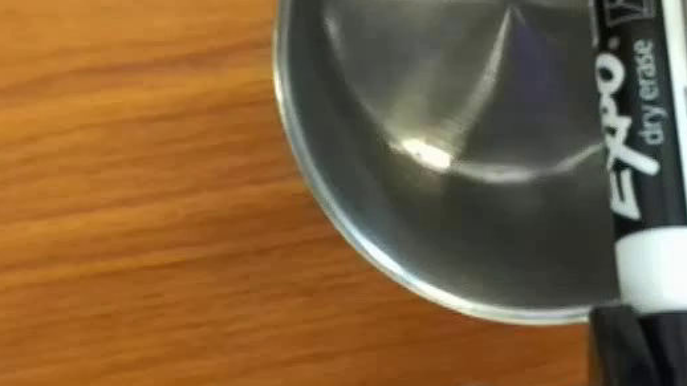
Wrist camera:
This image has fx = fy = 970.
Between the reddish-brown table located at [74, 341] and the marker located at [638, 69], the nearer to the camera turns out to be the marker.
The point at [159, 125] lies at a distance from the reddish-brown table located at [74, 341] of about 6.8cm.
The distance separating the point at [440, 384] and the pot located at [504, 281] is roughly 8.8cm.
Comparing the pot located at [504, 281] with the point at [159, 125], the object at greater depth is the point at [159, 125].
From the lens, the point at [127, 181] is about 26.6cm away.
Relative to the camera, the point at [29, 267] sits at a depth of 27.6cm.
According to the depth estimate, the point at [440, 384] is 28.2cm from the camera.
